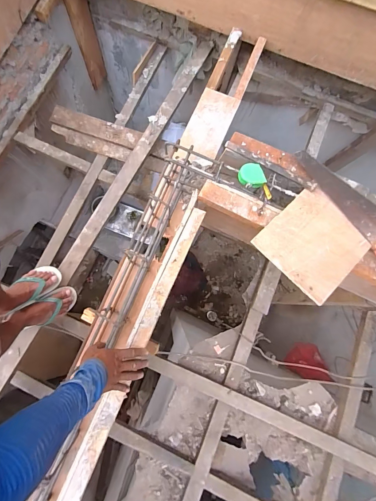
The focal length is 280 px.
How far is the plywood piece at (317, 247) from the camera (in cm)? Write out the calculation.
Endpoints: (281, 211), (348, 275)
Physical span ≈ 23.2 cm
Span in pixels = √((348 - 281)² + (275 - 211)²) = 93 px
Distance from the camera = focal length × physical span / span in pixels = 280 × 23.2 / 93 = 69.8 cm
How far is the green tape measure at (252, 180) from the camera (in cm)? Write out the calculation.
Endpoints: (237, 176), (271, 195)
Physical span ≈ 10.7 cm
Span in pixels = √((271 - 237)² + (195 - 176)²) = 39 px
Distance from the camera = focal length × physical span / span in pixels = 280 × 10.7 / 39 = 76.8 cm
